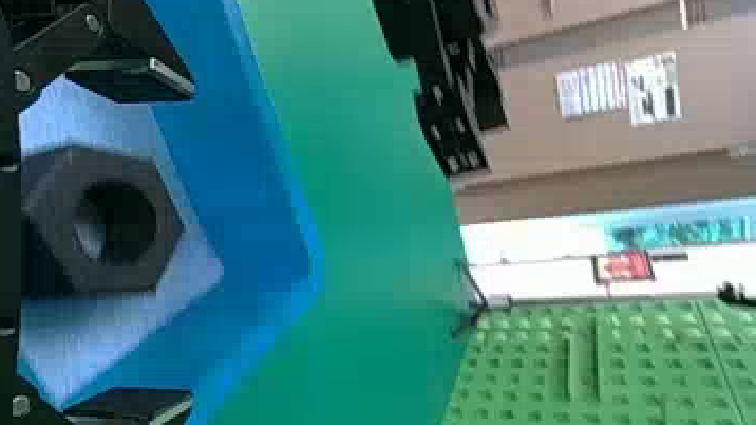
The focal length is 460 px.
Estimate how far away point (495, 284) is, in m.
1.54
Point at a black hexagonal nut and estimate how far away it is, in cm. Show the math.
Pixel: (100, 218)
Edges: (100, 150), (104, 289)
Span in the image = sqrt((104 - 100)^2 + (289 - 150)^2) = 139 px
Actual span: about 8.6 cm
Depth = focal length * actual span / span in the image = 460 * 8.6 / 139 = 28.5 cm
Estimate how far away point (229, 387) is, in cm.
27.5
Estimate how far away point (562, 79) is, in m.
2.24
